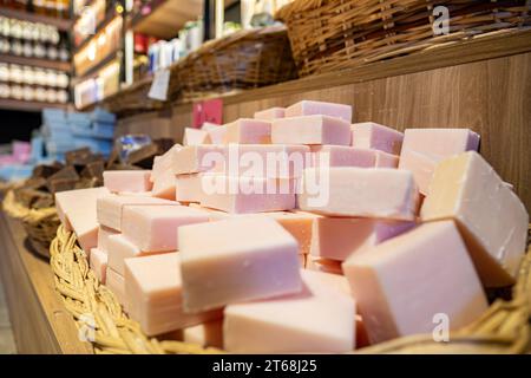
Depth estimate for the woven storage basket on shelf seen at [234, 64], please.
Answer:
1.36 metres
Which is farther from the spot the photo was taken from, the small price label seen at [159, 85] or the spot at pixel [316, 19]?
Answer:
the small price label seen at [159, 85]
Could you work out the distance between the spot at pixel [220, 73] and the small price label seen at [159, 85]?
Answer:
0.25 metres
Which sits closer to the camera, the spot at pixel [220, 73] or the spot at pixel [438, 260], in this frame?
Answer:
the spot at pixel [438, 260]
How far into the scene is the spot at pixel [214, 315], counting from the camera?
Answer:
0.76 metres
